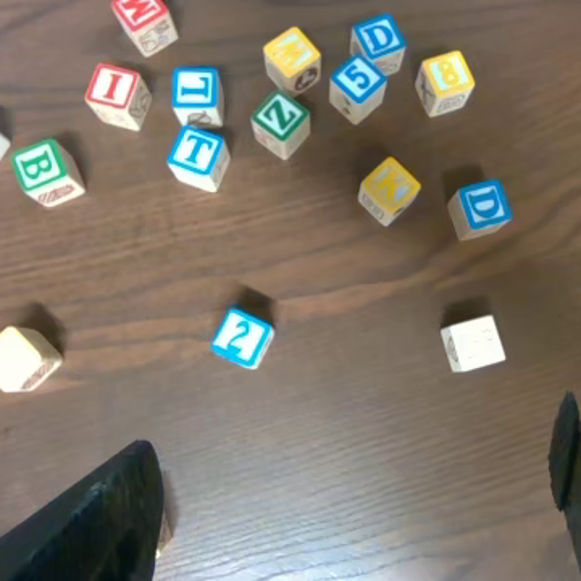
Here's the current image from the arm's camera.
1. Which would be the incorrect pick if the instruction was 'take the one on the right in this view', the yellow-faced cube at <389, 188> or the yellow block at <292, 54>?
the yellow block
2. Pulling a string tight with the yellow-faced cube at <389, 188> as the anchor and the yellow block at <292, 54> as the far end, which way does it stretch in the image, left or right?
left
